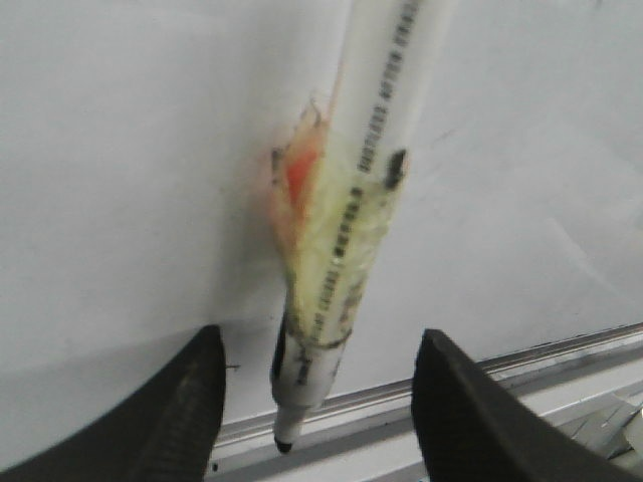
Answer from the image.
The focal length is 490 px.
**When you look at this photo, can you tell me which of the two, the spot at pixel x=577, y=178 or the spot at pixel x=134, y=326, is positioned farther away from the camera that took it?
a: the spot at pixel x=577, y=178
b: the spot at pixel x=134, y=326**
a

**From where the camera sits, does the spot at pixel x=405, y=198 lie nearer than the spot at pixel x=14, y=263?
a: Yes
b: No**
b

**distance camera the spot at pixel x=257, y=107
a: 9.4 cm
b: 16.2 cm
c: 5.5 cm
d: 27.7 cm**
a

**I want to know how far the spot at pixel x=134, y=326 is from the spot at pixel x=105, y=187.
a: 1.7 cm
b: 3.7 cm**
b

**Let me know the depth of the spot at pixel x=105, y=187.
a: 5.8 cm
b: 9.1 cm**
b

